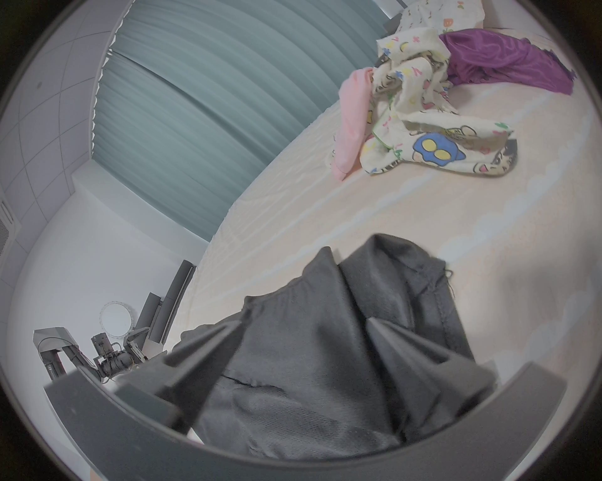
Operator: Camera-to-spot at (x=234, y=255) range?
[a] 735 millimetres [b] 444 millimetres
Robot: b
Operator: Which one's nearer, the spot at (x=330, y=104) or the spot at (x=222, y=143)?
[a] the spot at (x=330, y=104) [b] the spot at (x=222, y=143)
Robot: a
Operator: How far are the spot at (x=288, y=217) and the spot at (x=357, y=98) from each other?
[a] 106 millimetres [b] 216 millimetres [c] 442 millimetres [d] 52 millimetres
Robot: b
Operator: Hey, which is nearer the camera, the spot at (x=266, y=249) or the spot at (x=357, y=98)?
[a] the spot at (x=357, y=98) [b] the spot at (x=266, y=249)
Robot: a
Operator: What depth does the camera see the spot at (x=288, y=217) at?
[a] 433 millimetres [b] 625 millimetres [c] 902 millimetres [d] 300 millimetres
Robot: d
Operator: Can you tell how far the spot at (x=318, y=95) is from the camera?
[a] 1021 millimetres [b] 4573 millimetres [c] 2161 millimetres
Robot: a
